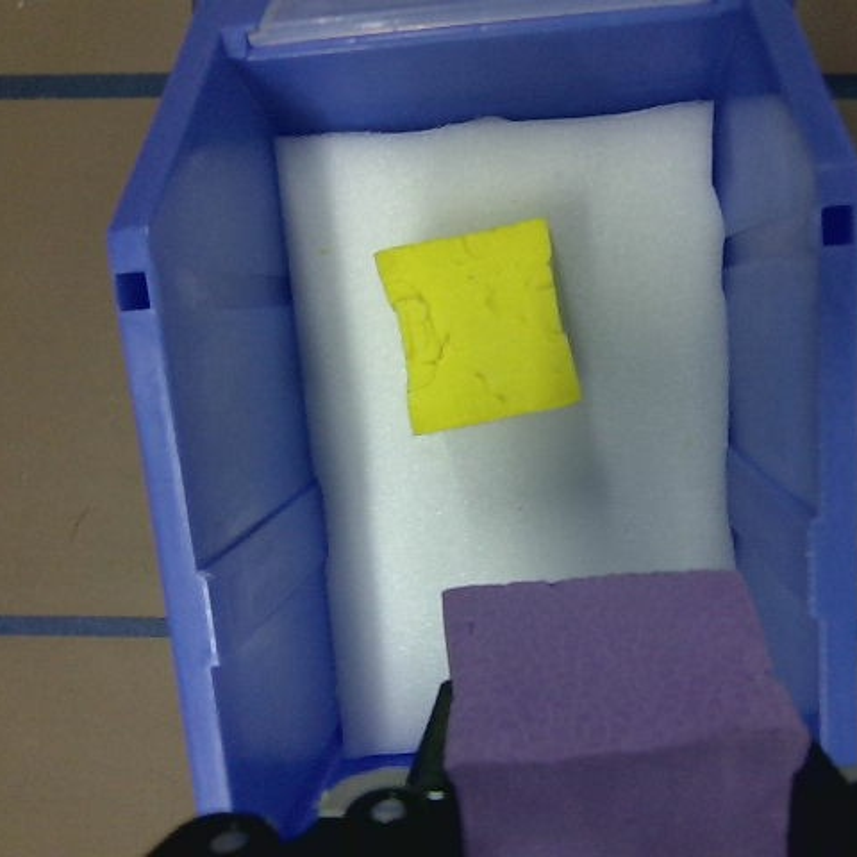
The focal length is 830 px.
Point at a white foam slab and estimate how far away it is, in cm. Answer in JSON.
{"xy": [600, 486], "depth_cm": 34.1}
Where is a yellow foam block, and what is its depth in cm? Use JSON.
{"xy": [474, 302], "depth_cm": 27.2}
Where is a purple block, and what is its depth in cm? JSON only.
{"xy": [625, 723], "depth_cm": 13.6}
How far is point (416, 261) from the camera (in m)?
0.269
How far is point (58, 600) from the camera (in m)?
0.391
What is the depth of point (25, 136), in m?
0.355
